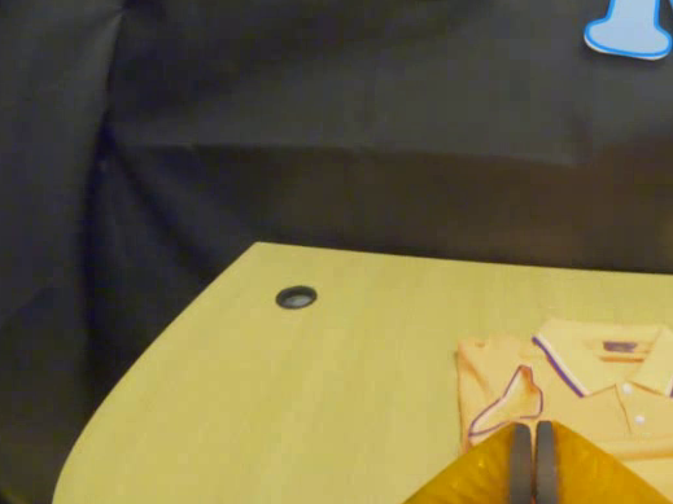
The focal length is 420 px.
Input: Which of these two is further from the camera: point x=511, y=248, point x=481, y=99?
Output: Point x=511, y=248.
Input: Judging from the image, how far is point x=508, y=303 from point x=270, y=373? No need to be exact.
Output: 32 centimetres.
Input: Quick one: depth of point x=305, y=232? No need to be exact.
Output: 72 centimetres.
